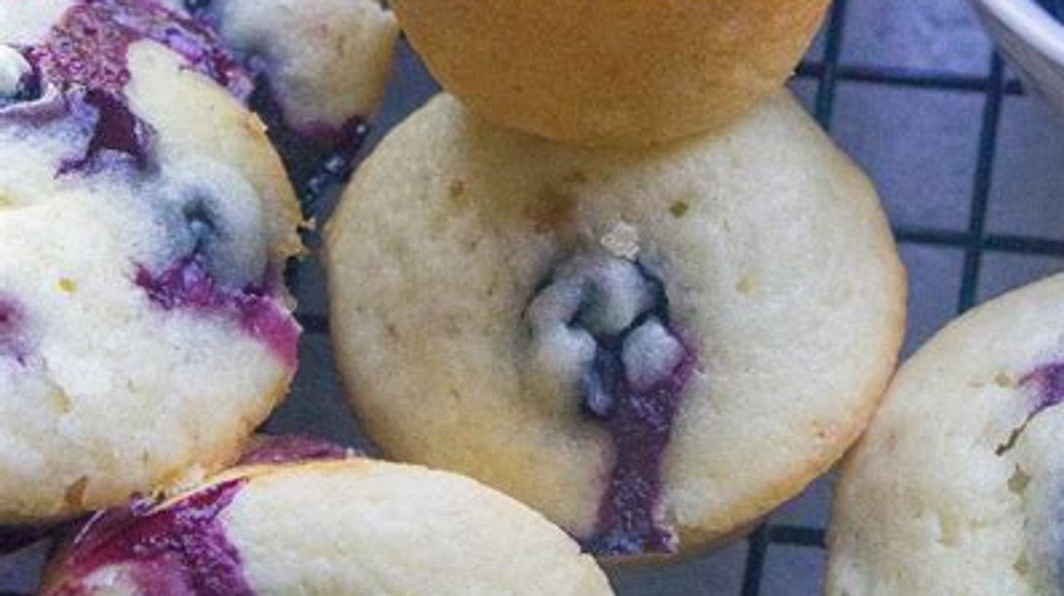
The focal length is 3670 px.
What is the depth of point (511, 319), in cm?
30.8
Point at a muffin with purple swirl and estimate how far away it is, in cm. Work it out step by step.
Position in the image: (616, 319)
Endpoints: (332, 292), (899, 340)
Size in the image = sqrt((899 - 332)^2 + (340 - 292)^2) = 569 px
True size: about 4.8 cm
Depth = focal length * true size / size in the image = 3670 * 4.8 / 569 = 31.0 cm
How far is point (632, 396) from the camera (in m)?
0.306
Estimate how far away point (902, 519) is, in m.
0.303
